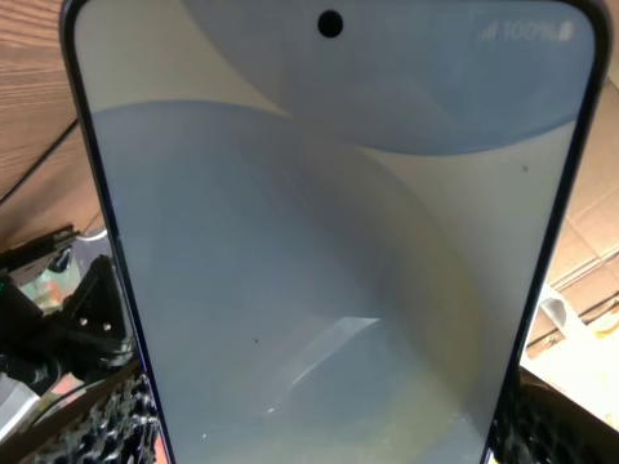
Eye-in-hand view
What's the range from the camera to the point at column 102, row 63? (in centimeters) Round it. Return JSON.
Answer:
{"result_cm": 6}
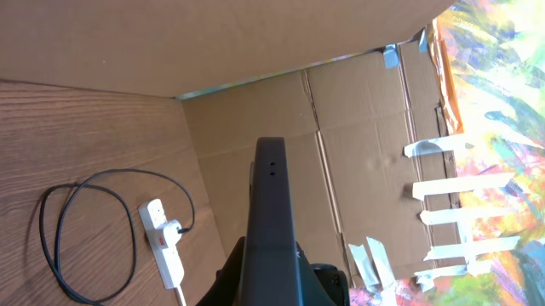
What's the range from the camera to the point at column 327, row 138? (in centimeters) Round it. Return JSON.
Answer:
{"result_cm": 94}
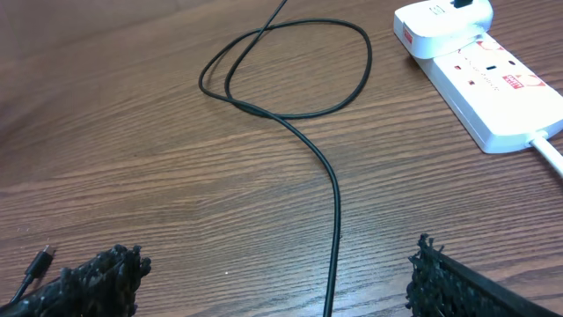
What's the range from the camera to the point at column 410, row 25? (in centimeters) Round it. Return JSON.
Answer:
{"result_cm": 28}
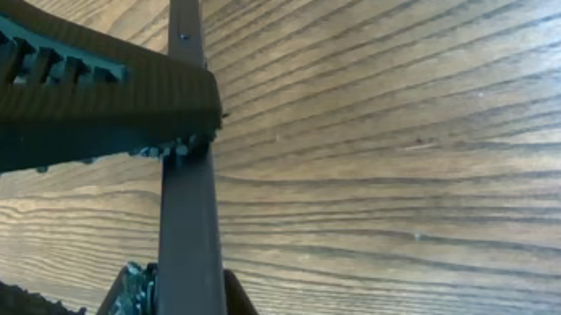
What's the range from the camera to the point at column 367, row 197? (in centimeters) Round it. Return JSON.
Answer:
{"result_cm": 23}
